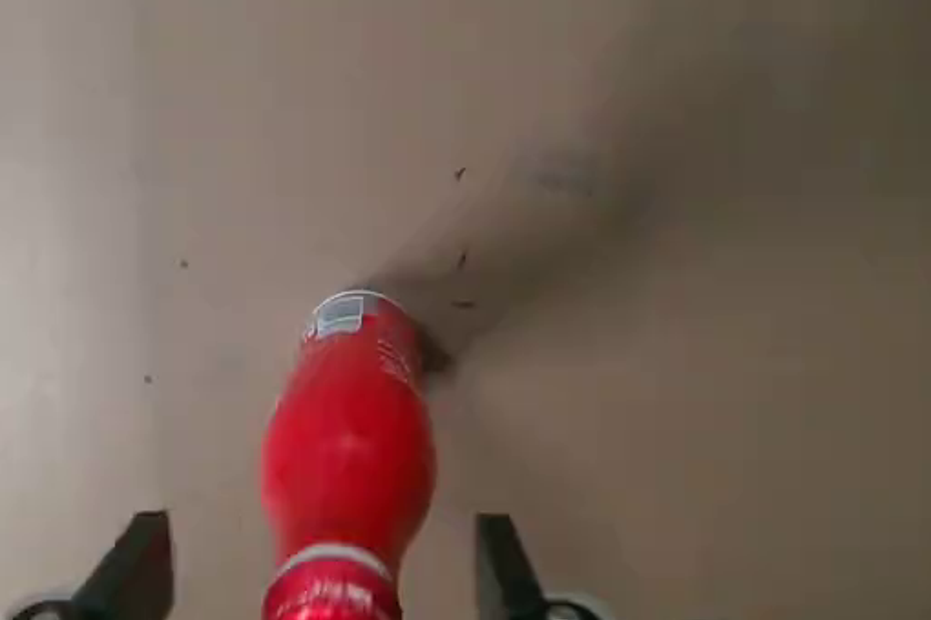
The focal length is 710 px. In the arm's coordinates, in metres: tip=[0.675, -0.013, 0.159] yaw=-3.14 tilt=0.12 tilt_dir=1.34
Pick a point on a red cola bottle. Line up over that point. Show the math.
Red cola bottle: at (347, 469)
Going straight down, the gripper lands at: (327, 534)
Error right in the image ~ 0.003 m
Error up in the image ~ 0.006 m
Image right, in the arm's axes = (cos(yaw), sin(yaw)) = (cos(-3.14), sin(-3.14)) = (-1.000, -0.002)
Image up, in the arm's axes = (-sin(yaw), cos(yaw)) = (0.002, -1.000)
Move = error right * image right + error up * image up = 0.003 * (-1.000, -0.002) + 0.006 * (0.002, -1.000) = (-0.003, -0.006) m
Target = tip + move = (0.675, -0.013) + (-0.003, -0.006) = (0.672, -0.019) m
Length of the move = sqrt((-0.003)**2 + (-0.006)**2) = 0.007 m
Lined up before moving (within 0.02 m)? 0.007 < 0.02, so yes
